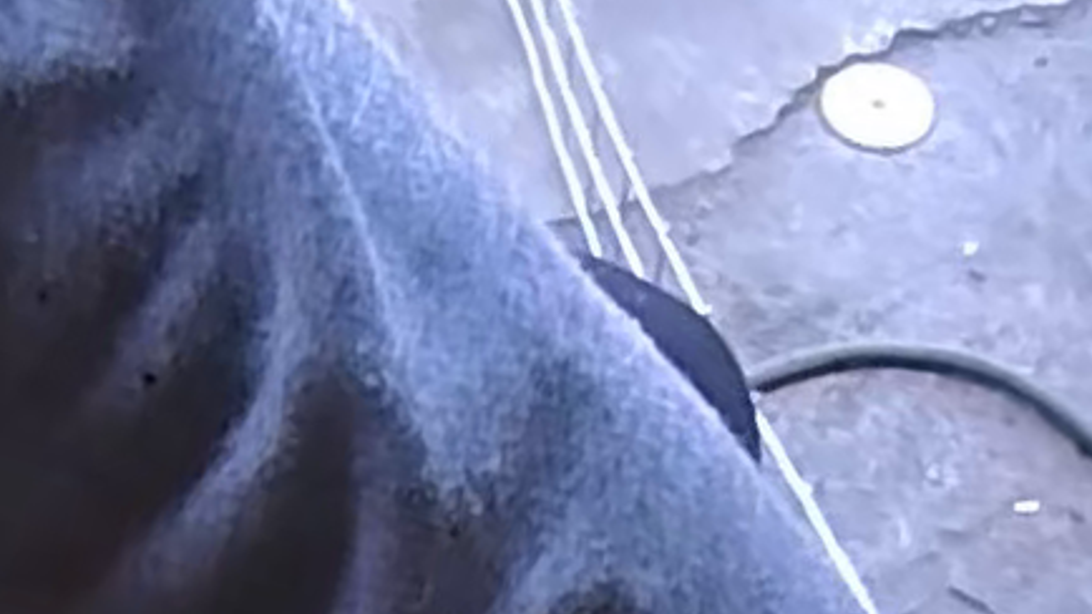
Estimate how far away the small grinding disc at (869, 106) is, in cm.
108.3
